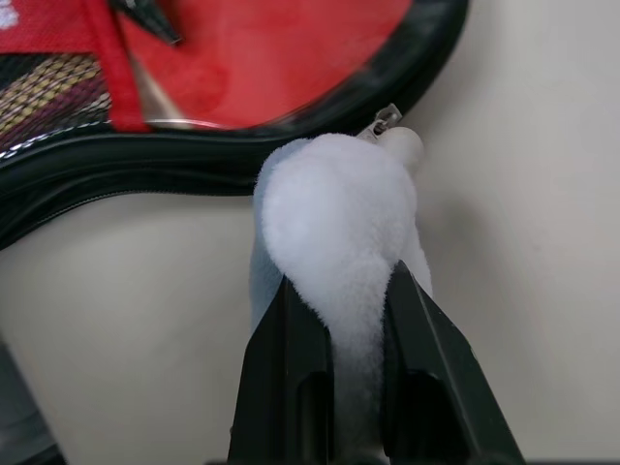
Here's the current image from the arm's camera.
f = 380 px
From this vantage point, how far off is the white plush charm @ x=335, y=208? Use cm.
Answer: 6.7
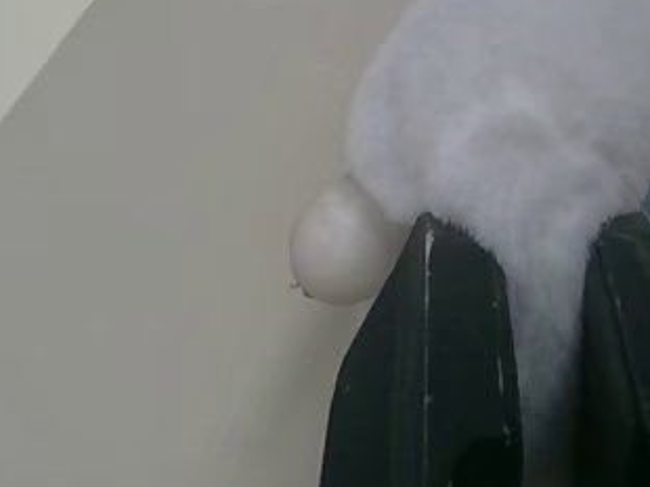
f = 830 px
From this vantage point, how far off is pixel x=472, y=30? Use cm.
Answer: 9.1
